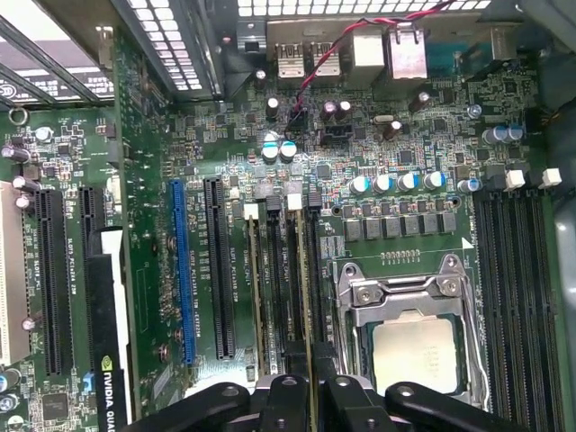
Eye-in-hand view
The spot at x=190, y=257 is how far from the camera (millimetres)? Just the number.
183
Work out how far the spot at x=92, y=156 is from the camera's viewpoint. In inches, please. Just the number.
7.2
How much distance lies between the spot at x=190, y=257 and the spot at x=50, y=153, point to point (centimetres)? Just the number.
8.9
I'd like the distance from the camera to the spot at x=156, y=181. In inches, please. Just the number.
5.7
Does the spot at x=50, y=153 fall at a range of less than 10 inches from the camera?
Yes.
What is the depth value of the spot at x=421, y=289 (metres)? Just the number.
0.187
